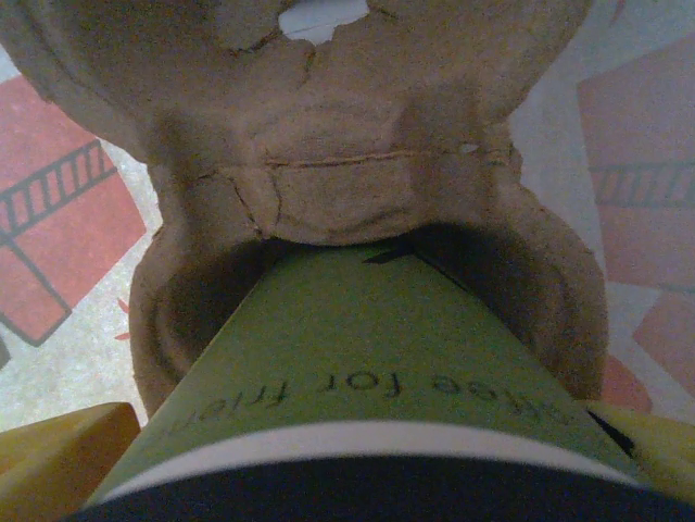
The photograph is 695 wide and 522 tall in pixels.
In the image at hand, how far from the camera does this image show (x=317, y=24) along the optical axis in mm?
107

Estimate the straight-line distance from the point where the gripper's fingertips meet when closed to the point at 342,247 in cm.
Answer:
3.9

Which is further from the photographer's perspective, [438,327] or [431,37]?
[431,37]

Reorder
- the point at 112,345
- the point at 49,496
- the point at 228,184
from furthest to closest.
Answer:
the point at 112,345
the point at 228,184
the point at 49,496

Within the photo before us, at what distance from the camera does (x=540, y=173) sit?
11.7cm

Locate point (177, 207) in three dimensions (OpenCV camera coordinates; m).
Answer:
(-0.034, -0.011, 0.087)

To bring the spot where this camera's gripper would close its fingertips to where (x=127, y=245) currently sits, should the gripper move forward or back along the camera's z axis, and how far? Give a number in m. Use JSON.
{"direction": "forward", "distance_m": 0.040}

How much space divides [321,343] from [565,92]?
95 mm

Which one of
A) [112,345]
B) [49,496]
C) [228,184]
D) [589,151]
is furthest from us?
[112,345]

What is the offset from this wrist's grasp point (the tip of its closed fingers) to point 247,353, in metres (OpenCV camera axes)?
(-0.016, -0.021, -0.027)

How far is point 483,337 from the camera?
69 mm

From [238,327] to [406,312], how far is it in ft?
0.097

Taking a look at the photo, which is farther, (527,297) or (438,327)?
(527,297)

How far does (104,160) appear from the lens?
4.86 inches

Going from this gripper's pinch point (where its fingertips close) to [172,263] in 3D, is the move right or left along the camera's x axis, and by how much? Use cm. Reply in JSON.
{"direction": "left", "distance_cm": 3.8}

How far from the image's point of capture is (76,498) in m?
0.073

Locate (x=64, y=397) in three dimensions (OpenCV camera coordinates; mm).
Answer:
(-103, 50, 157)

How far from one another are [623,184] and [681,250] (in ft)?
0.092

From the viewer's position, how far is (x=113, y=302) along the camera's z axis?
141mm

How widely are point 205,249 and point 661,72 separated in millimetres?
120

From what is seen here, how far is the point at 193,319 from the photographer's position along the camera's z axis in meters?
0.107

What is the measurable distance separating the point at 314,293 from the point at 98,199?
0.088 meters

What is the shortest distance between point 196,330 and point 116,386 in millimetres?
69

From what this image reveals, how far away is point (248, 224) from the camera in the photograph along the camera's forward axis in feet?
0.299

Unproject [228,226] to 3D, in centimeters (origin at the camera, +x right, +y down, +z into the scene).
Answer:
(-2.4, -0.8, 9.1)

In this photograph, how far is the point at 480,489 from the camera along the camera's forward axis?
43 millimetres
